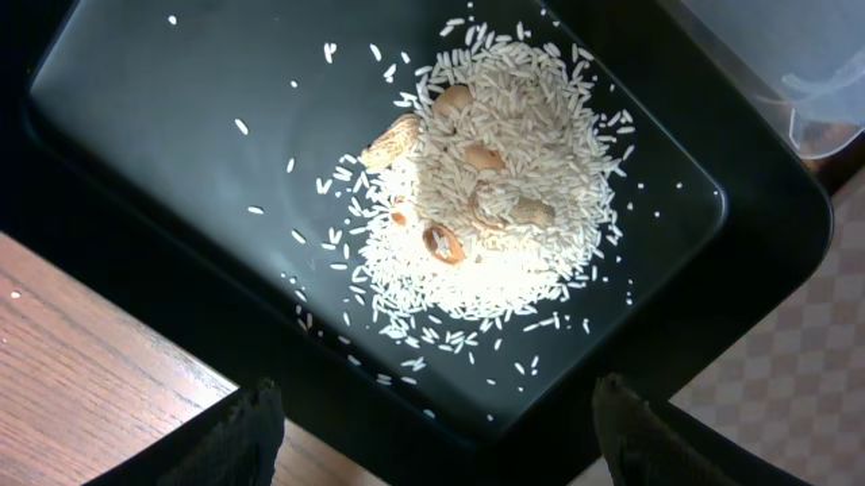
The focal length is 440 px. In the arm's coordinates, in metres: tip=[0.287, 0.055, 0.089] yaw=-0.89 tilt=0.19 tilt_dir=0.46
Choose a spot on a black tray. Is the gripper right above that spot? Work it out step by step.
Black tray: pixel (152, 257)
Spot straight below the gripper: (424, 264)
Offset right in the image ≈ -0.109 m
Offset up in the image ≈ 0.005 m
Image right, in the arm's axes = (cos(yaw), sin(yaw)) = (cos(-0.89), sin(-0.89)) = (0.629, -0.777)
Image up, in the arm's axes = (-sin(yaw), cos(yaw)) = (0.777, 0.629)
Move = offset right × image right + offset up × image up = -0.109 × (0.629, -0.777) + 0.005 × (0.777, 0.629) = (-0.065, 0.088) m
New position = tip + move = (0.287, 0.055) + (-0.065, 0.088) = (0.222, 0.143) m
Length of the move = √((-0.065)² + 0.088²) = 0.109 m
Lined up (within 0.02 m)? 0.109 ≥ 0.02, so no
